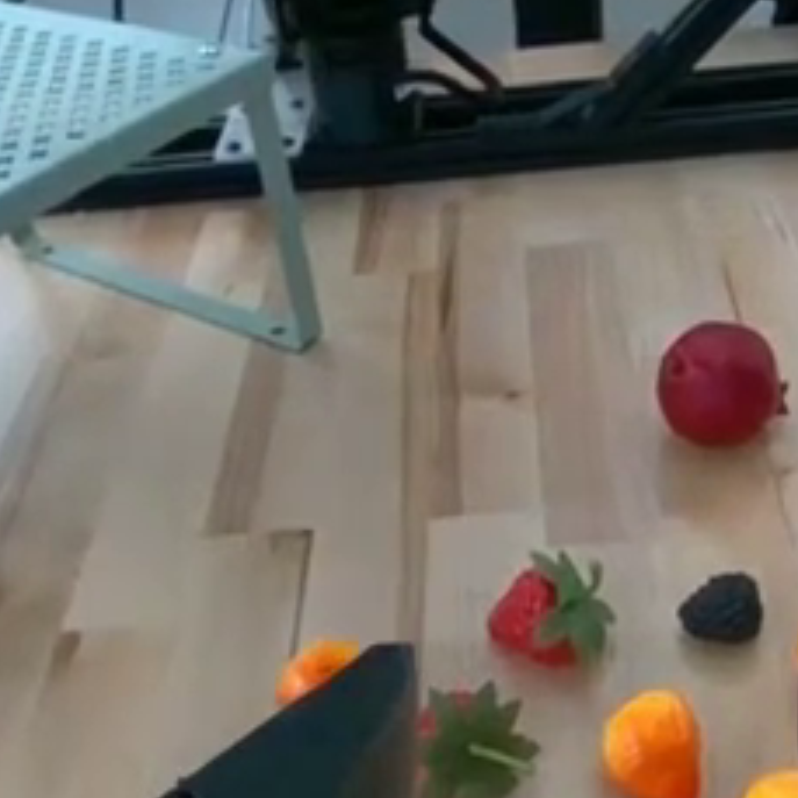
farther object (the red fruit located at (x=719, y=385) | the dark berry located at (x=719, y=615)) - the red fruit
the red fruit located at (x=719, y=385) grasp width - 1.7 in
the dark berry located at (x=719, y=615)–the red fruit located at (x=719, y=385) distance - 3.9 in
